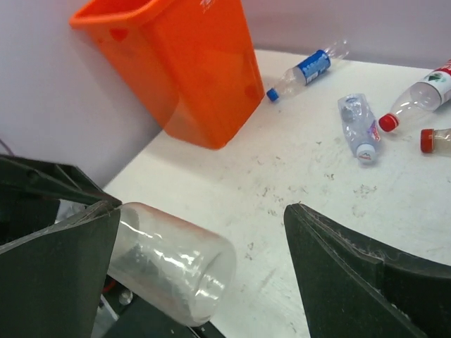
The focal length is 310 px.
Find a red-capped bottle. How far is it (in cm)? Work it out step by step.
Position in the image: (435, 89)
Edge pixels: (421, 79), (439, 105)
Apparent span = sqrt((439 - 421)^2 + (105 - 79)^2) = 32 px
Actual span ≈ 5.9 cm
Distance from the camera = focal length * actual span / apparent span = 310 * 5.9 / 32 = 57.2 cm
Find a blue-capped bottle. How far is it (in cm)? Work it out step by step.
Position in the image: (300, 75)
Edge pixels: (270, 100), (345, 40)
Apparent span = sqrt((345 - 270)^2 + (100 - 40)^2) = 96 px
Actual span ≈ 24.1 cm
Distance from the camera = focal length * actual span / apparent span = 310 * 24.1 / 96 = 77.8 cm
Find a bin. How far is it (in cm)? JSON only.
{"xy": [175, 45], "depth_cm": 55.8}
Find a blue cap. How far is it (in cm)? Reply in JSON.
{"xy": [273, 95], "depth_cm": 78.0}
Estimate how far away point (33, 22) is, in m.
0.650
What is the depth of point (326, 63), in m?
0.759
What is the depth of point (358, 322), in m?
0.079
